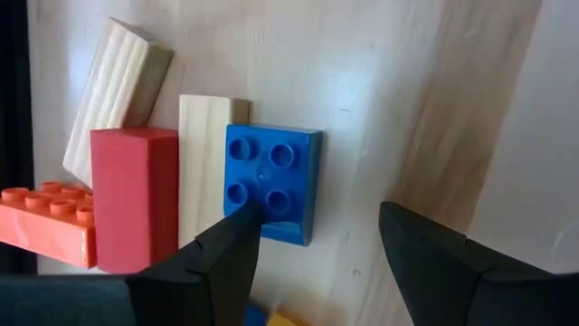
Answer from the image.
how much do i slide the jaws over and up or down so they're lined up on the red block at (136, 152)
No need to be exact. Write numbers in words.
Six centimetres left, three centimetres up
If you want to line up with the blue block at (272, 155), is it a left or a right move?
Left
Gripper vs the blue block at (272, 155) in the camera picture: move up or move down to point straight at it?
Up
